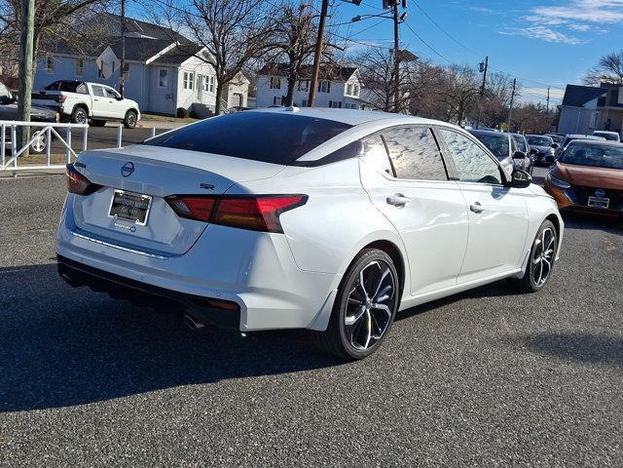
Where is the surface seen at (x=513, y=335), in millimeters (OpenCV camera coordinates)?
(1579, 795, 5387)

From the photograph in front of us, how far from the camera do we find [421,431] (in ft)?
11.7

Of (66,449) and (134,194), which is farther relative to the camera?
(134,194)

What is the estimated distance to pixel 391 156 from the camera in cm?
473

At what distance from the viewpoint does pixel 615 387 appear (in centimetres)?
447

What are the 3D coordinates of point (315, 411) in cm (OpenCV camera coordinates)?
(2, 95, 369)

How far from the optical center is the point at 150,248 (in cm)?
386

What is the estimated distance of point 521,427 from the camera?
3730mm

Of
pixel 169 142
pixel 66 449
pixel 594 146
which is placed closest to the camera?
pixel 66 449

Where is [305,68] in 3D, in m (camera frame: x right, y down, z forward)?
(-0.33, -8.58, 35.81)

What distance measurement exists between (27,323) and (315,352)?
6.39 feet

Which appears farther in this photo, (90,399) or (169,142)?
(169,142)

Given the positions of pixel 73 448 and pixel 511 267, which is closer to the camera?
pixel 73 448

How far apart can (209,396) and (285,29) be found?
101 ft

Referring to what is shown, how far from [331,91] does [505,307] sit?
71063 millimetres

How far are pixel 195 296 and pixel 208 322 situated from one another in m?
0.16

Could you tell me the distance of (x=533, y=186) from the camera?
6719mm

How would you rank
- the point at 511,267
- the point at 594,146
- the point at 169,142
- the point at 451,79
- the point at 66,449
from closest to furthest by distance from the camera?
1. the point at 66,449
2. the point at 169,142
3. the point at 511,267
4. the point at 594,146
5. the point at 451,79

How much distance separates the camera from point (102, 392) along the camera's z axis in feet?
12.1

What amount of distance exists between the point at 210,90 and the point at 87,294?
1943 inches

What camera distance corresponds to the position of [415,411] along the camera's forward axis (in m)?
3.80

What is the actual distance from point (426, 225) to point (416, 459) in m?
1.92

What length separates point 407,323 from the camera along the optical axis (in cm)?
545
